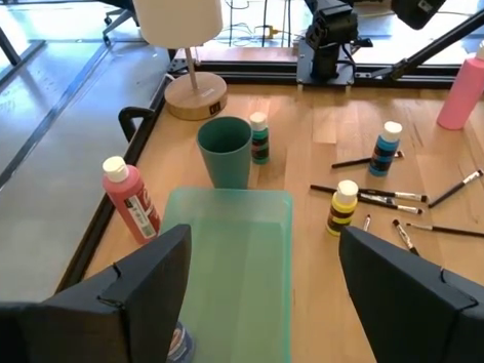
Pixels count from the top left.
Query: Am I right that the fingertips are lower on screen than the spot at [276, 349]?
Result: no
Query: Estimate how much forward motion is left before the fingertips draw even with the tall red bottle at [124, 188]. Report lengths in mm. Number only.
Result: 306
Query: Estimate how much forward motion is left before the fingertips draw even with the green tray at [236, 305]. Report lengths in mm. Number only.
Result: 275
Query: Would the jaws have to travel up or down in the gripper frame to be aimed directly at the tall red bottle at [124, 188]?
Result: down
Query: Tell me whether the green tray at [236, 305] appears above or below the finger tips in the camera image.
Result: below
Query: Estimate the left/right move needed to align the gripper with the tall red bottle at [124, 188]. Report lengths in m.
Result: left: 0.154
